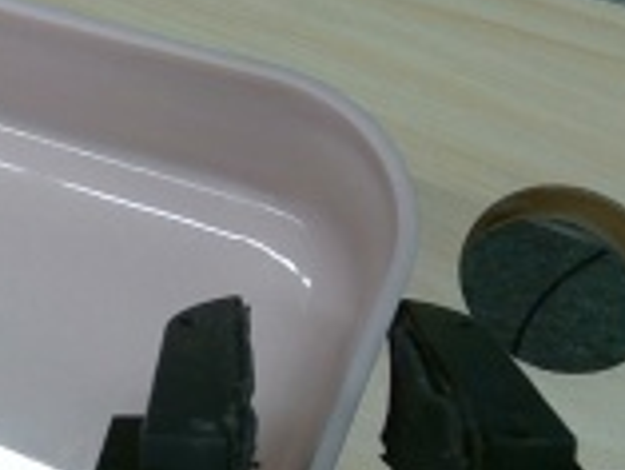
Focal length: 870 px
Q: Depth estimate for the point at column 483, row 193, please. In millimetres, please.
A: Roughly 226 millimetres from the viewpoint.
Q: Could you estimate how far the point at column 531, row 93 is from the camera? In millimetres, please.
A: It's roughly 240 millimetres from the lens.
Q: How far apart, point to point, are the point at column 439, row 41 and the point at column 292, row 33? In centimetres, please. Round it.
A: I get 4 centimetres.
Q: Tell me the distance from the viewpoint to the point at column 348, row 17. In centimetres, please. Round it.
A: 25 centimetres from the camera.
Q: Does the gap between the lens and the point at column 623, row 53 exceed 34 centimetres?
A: No.
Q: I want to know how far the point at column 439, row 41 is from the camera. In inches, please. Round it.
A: I'd estimate 10 inches.
